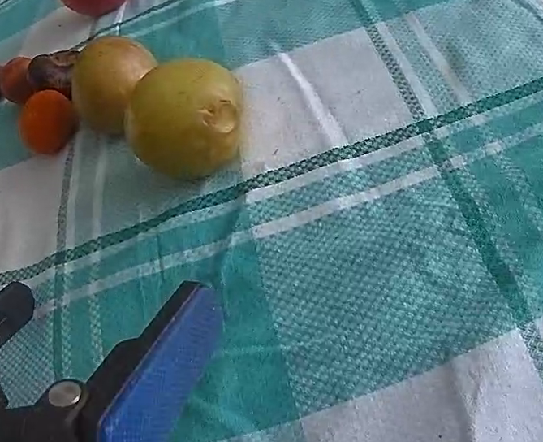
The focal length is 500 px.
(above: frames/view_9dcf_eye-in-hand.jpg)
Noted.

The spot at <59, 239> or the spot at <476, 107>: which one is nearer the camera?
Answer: the spot at <476, 107>
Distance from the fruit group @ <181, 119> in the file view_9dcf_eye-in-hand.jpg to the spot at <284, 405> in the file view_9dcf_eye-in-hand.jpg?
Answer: around 11.0 centimeters
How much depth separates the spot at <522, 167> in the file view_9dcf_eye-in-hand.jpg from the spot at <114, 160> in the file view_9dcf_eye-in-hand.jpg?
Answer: around 7.4 centimeters
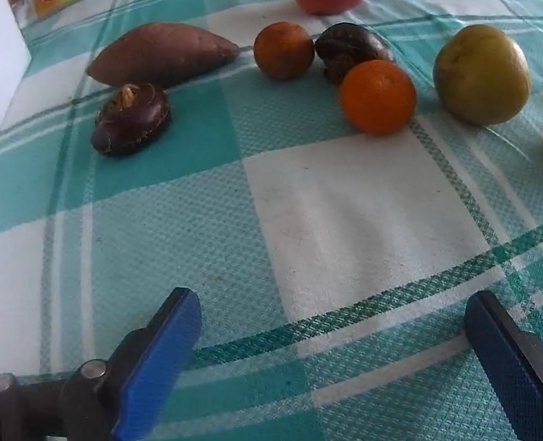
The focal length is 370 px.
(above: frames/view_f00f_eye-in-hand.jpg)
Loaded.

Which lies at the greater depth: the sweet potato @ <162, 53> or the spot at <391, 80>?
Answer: the sweet potato @ <162, 53>
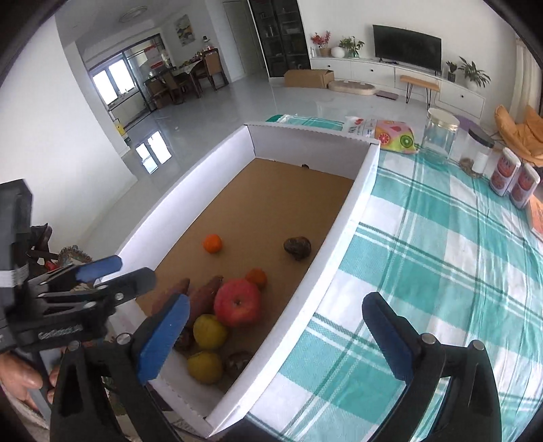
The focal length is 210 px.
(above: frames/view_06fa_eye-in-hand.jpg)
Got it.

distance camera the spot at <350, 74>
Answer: around 201.3 centimeters
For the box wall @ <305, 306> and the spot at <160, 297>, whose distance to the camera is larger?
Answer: the spot at <160, 297>
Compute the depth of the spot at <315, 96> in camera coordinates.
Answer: around 205.3 centimeters
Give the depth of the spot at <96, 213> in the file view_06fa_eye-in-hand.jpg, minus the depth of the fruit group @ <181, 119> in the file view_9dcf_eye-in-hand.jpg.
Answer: 123.3 centimeters
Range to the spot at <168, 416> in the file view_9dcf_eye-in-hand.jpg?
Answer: around 9.6 centimeters
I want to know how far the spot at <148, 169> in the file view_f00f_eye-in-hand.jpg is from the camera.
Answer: around 16.4 centimeters
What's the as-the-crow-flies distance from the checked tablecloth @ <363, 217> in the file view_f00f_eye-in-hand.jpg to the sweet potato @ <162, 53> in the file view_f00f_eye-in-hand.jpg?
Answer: around 14.1 centimeters
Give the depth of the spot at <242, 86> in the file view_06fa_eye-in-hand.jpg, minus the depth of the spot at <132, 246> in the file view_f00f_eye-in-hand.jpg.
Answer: 280.4 centimeters
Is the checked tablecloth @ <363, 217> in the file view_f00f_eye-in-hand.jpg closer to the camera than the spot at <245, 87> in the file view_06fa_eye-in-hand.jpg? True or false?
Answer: true
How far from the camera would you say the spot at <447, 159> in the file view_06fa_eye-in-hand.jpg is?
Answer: around 37.5 centimeters
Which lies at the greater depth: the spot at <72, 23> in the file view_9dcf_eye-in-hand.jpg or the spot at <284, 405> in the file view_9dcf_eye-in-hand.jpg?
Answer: the spot at <72, 23> in the file view_9dcf_eye-in-hand.jpg
